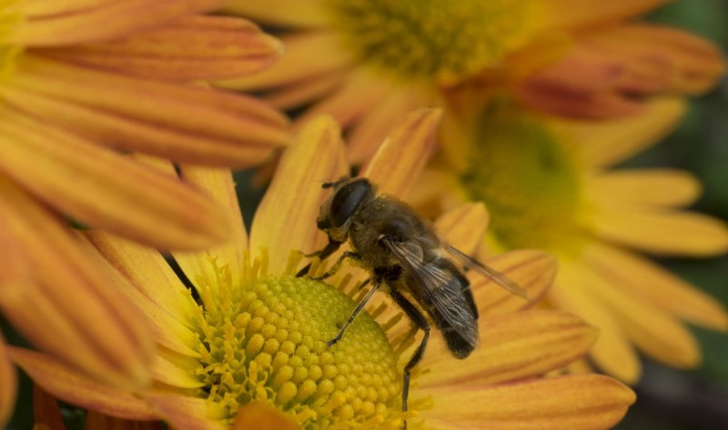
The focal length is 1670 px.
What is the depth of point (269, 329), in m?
0.10
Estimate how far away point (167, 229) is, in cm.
7.7
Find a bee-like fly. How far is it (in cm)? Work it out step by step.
Location: (404, 265)
Edge pixels: (324, 184), (477, 345)
Size in pixels = √((477 - 324)² + (345 - 184)²) = 222 px
True size ≈ 1.4 cm
Distance = focal length · true size / size in pixels = 1670 · 1.4 / 222 = 10.5 cm
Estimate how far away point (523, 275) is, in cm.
10.6
